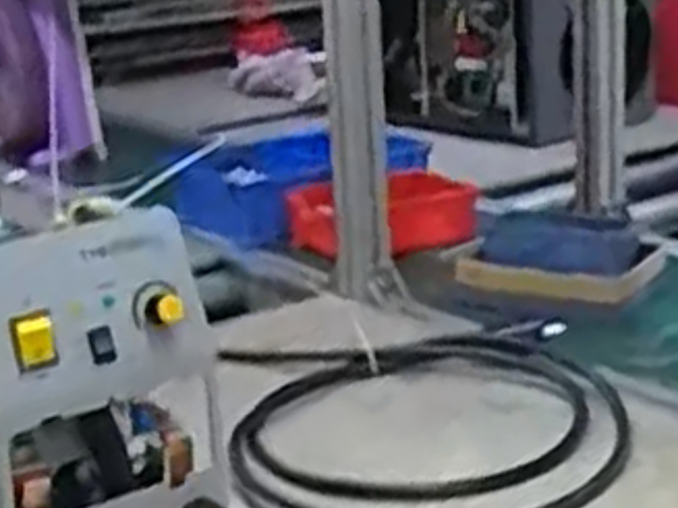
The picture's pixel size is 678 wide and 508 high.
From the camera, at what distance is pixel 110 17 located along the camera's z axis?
2609mm

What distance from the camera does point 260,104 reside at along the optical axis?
2.567m

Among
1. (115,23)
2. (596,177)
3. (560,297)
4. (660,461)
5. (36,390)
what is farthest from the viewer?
(115,23)

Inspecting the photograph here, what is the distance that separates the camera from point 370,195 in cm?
134.9

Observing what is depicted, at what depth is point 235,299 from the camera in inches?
62.36

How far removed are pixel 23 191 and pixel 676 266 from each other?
70.8cm

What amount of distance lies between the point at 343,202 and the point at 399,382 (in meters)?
0.288

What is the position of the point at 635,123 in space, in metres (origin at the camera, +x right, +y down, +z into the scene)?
(0.455, -0.201, 2.112)

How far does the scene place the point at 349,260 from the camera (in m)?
1.367

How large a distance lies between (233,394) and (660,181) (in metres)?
0.965

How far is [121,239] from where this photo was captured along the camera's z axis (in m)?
0.794

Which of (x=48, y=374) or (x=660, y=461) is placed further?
(x=660, y=461)

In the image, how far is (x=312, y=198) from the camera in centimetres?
157.9

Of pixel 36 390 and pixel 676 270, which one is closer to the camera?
pixel 36 390

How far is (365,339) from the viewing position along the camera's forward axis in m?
1.204

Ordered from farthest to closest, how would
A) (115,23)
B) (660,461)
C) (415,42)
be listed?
(115,23) > (415,42) > (660,461)

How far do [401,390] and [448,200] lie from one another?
1.670 feet

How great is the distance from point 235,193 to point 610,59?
1.636ft

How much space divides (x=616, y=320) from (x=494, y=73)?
3.076 feet

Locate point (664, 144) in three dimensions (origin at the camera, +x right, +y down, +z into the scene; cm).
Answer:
(48.7, -16.5, 206.0)

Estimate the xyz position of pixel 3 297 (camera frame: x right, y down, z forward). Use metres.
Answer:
(-0.189, 0.025, 0.753)

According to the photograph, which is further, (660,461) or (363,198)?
(363,198)

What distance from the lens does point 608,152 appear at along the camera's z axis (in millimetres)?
1542
